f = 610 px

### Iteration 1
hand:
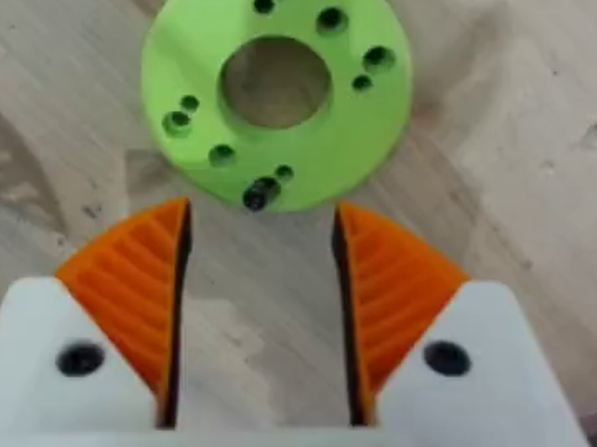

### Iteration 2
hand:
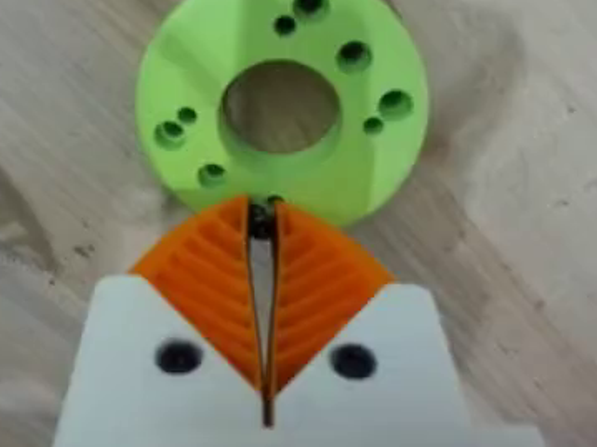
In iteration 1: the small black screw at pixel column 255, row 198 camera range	21.3 centimeters
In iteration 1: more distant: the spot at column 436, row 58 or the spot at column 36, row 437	the spot at column 436, row 58
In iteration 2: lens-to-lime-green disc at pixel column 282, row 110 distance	20.1 centimeters
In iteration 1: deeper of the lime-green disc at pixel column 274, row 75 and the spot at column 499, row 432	the lime-green disc at pixel column 274, row 75
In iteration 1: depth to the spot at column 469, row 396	11.2 centimeters
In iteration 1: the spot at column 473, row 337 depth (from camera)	12.4 centimeters
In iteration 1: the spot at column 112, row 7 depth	20.0 centimeters
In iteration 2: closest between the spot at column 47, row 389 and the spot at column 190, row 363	the spot at column 190, row 363
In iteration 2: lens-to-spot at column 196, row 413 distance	10.8 centimeters
